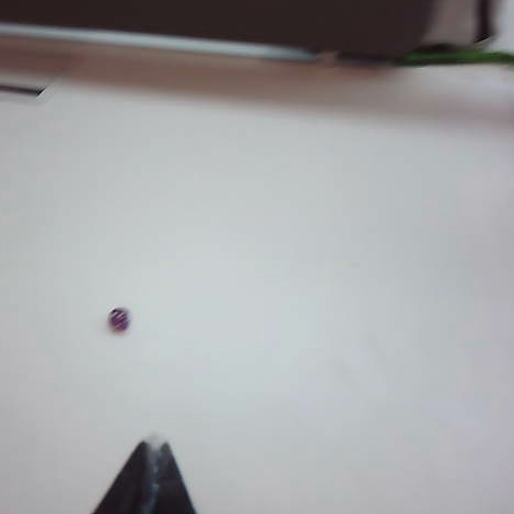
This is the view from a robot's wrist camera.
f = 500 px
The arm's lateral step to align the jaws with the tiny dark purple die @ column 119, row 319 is 5 cm to the left.
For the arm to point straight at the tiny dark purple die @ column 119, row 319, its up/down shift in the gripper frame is 15 cm down.
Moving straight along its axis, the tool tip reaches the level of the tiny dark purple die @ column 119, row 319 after 21 cm.
